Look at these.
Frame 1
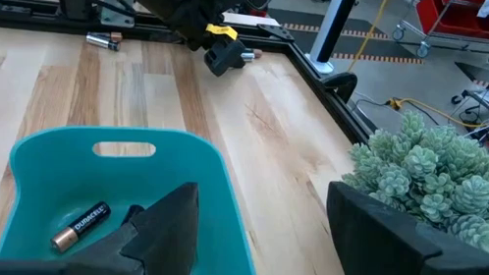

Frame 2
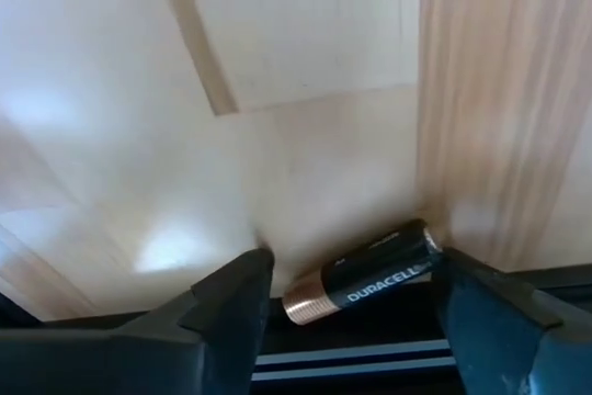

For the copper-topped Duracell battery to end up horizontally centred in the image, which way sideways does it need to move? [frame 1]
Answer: right
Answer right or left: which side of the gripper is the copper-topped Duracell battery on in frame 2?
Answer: right
